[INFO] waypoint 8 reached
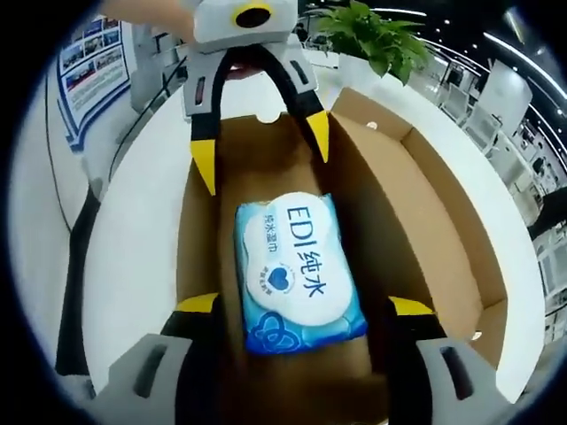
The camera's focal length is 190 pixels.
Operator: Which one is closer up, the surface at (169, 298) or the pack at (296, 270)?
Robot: pack at (296, 270)
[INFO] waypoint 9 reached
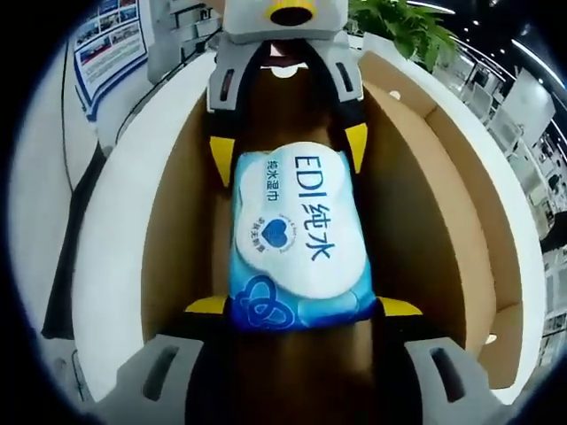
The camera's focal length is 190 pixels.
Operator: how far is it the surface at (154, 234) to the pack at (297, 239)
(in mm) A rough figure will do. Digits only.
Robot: 76
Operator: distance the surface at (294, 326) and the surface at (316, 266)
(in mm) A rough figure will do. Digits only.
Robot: 36
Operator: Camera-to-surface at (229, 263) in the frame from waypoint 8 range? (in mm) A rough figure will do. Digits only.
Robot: 184
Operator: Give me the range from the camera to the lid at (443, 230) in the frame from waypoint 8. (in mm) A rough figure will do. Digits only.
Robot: 157
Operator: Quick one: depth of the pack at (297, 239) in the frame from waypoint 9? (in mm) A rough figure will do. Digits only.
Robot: 100
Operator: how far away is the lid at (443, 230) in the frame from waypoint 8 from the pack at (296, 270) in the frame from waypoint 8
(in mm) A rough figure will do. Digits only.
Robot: 161
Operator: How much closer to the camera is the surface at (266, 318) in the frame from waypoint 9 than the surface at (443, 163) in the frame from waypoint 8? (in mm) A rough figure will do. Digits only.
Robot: 112
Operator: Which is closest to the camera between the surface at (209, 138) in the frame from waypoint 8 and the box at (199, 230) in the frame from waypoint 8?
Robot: surface at (209, 138) in the frame from waypoint 8
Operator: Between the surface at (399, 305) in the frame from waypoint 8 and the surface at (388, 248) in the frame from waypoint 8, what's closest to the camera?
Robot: surface at (399, 305) in the frame from waypoint 8
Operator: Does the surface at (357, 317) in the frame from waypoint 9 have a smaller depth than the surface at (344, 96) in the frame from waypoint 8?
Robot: Yep
